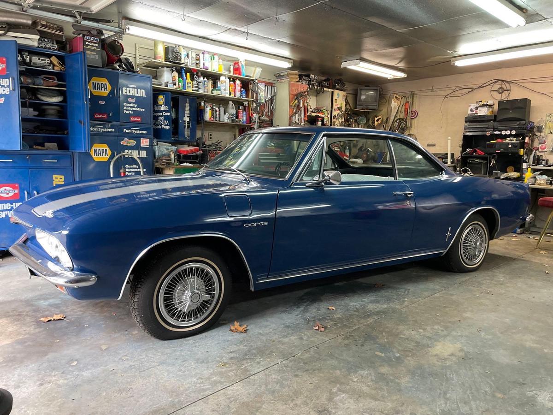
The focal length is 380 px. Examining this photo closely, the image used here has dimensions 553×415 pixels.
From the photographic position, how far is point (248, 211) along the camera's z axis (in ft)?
9.10

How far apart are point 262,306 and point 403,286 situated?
5.28 ft

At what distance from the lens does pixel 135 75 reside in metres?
6.21

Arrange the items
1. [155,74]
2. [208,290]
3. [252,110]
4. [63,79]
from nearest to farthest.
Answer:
[208,290]
[63,79]
[155,74]
[252,110]

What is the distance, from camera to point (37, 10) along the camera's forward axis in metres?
5.11

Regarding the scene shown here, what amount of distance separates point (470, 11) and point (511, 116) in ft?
11.8

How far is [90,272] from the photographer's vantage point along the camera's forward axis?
7.55 ft

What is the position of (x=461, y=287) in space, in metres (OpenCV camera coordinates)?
(1.97, 0.85, 4.05)

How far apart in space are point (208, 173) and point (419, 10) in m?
4.23

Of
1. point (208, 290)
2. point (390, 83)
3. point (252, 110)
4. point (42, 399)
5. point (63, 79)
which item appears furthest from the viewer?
point (390, 83)

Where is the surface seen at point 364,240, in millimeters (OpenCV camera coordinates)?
(790, 299, 3420)

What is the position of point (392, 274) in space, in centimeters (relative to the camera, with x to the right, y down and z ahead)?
(136, 78, 446)

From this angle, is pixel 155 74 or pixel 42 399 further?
pixel 155 74

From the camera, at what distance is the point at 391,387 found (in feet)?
7.46

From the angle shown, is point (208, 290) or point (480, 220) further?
point (480, 220)

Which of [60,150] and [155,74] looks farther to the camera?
[155,74]

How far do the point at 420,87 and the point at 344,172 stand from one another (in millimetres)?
8175

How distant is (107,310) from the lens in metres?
3.22

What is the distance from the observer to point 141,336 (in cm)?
278

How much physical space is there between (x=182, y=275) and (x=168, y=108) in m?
5.05

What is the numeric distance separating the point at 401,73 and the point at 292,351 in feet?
27.9

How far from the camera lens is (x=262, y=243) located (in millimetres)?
2850

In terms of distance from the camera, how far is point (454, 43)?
7199mm
